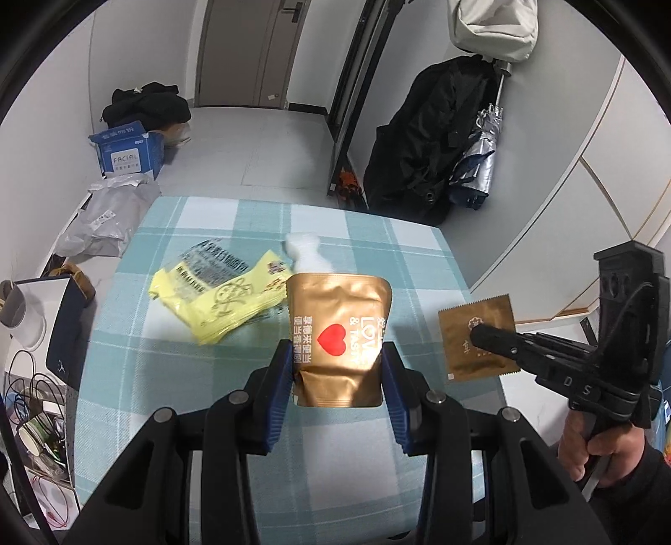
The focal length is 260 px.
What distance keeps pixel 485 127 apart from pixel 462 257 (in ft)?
0.946

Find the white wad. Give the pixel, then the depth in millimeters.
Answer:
(308, 253), 263 millimeters

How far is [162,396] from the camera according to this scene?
162 millimetres

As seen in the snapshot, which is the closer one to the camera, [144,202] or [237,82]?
[144,202]

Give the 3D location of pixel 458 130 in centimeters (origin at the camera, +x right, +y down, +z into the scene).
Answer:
(23.3, -29.2, 37.9)

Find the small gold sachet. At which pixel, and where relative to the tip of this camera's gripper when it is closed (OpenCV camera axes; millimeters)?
[460, 356], offset (108, 25, 67)

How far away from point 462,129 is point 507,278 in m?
0.343

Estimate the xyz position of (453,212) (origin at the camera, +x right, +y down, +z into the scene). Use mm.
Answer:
(278, -171, 541)

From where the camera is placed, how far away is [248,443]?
0.063 m

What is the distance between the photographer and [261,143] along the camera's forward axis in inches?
53.71

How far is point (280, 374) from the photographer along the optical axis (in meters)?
0.091

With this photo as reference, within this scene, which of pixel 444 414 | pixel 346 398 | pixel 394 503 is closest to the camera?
pixel 444 414

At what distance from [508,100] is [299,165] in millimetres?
1119

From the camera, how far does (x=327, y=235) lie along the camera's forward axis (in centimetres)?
32.0

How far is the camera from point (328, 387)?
0.109 meters

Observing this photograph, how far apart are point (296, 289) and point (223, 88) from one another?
249.9 centimetres

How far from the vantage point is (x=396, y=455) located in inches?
7.24

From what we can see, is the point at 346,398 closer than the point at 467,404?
Yes

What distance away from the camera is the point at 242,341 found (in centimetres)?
21.4

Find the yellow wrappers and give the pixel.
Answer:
(222, 300)
